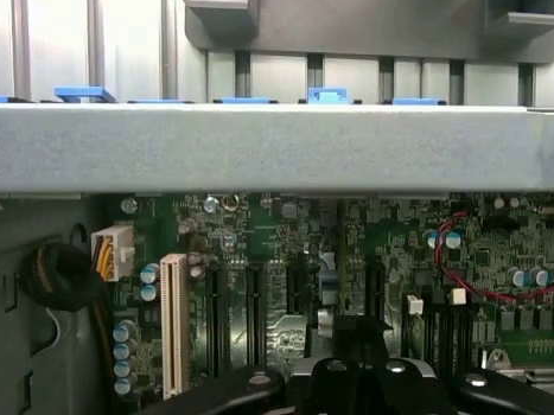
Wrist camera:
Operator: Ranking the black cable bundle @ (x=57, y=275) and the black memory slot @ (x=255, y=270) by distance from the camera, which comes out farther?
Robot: black memory slot
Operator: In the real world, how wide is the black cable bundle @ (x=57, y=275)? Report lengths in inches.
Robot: 1.2
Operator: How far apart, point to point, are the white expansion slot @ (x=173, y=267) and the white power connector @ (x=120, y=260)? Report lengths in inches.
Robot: 1.0
